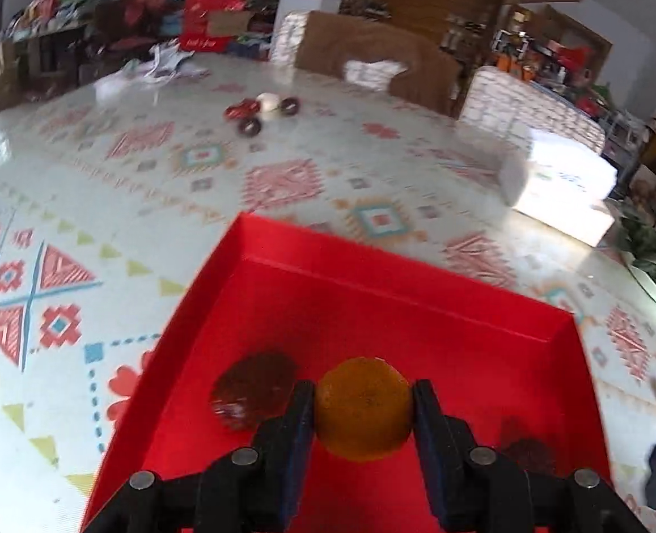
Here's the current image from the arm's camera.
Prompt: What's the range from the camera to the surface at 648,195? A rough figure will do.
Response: 2.28 m.

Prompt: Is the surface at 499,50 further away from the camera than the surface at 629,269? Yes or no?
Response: Yes.

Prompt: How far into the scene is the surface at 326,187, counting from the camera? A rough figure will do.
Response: 0.31 m.

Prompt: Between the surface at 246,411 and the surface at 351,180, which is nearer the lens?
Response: The surface at 246,411.

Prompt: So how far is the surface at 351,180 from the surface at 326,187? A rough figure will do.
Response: 0.03 m.

